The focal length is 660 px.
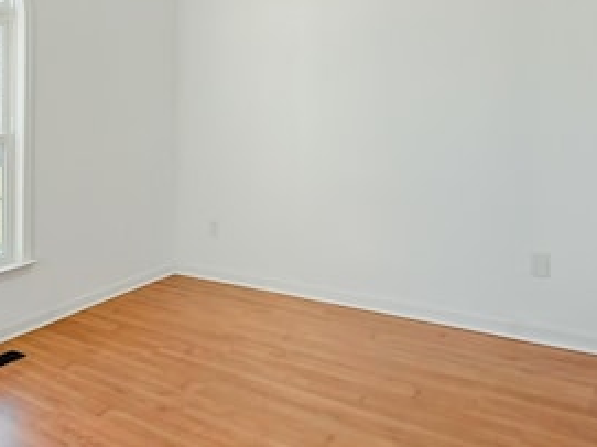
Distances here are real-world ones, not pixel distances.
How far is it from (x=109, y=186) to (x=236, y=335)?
4.57ft

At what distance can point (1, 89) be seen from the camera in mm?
3612

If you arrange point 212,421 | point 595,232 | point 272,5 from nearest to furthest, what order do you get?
point 212,421, point 595,232, point 272,5

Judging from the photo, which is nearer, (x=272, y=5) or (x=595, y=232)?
(x=595, y=232)

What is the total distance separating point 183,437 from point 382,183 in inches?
83.3

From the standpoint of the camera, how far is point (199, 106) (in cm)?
486

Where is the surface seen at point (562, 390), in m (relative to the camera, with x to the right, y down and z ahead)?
(1.14, 0.74, 3.35)

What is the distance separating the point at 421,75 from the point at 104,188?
2.13m

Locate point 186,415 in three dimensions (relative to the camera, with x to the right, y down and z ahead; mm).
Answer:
(-502, 834, 2910)

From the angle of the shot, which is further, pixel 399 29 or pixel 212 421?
pixel 399 29

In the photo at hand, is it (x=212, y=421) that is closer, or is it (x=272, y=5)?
(x=212, y=421)

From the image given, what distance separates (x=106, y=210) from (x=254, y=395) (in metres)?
1.88

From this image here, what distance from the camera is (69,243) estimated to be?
161 inches

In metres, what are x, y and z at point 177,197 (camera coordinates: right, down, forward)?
(-0.95, -0.21, 5.07)

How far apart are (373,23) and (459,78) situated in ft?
2.04

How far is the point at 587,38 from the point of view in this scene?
3.61 m

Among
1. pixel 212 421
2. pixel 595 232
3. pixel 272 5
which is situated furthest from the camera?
pixel 272 5

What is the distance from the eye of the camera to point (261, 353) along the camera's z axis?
3.63 metres

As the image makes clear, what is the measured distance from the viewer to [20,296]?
148 inches

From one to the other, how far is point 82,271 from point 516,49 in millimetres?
2871

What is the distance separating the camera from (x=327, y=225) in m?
4.47

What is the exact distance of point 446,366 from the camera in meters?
3.57

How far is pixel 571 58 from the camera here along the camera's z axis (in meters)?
3.65
